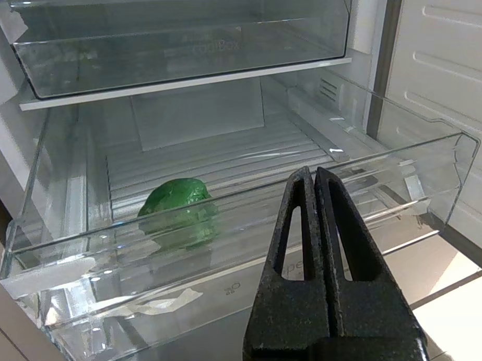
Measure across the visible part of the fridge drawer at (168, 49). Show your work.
Real span ≈ 38.1 cm
Endpoints: (13, 49), (345, 49)
Span in the image = 345 - 13 = 332 px
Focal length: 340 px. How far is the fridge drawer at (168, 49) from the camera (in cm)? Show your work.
Distance from the camera = focal length * real span / span in the image = 340 * 38.1 / 332 = 39.0 cm
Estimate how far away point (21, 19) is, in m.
0.325
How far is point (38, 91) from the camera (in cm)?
36.3
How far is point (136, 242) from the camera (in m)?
0.228
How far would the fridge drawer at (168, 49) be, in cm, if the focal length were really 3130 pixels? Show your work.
Distance from the camera = focal length * real span / span in the image = 3130 * 38.1 / 332 = 359.2 cm
